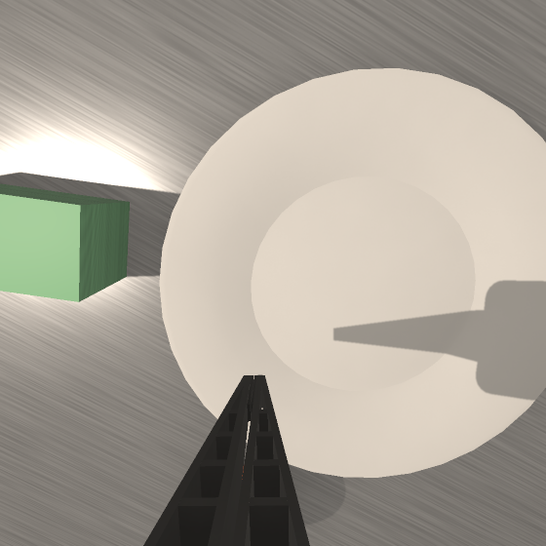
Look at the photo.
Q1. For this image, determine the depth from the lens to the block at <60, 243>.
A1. Approx. 0.146m.

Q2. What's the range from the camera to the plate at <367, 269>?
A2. Approx. 0.185m.

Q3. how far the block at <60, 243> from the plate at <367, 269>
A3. Approx. 0.139m.

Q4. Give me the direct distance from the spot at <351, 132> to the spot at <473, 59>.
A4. Approx. 0.065m.

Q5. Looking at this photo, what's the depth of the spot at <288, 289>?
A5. Approx. 0.189m.

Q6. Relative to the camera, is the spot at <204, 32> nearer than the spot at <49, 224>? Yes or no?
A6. No.

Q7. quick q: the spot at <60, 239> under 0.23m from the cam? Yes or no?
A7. Yes.

